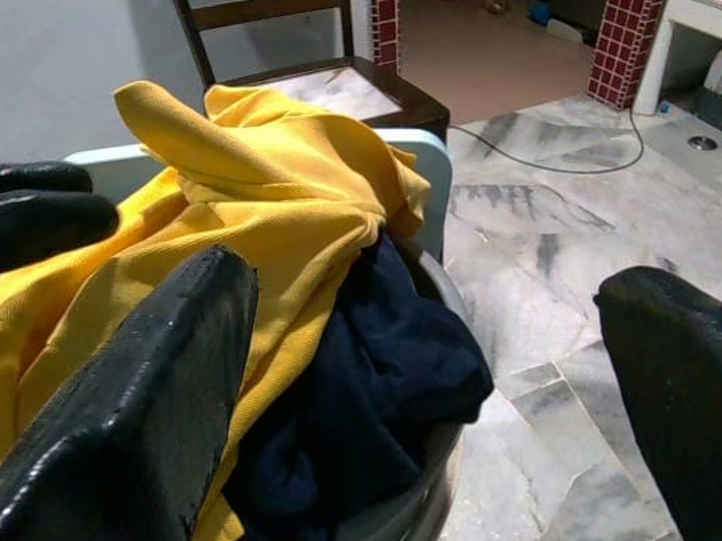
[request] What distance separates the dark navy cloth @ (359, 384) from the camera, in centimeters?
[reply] 25.2 cm.
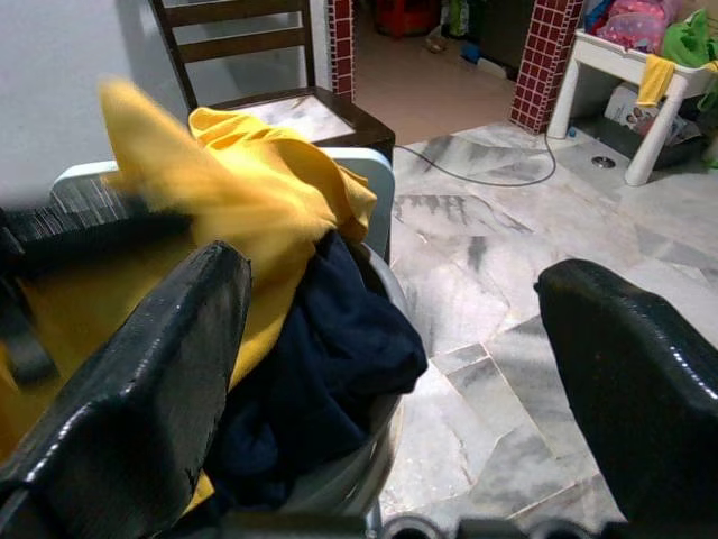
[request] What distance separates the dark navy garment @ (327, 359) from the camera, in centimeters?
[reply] 25.8 cm.
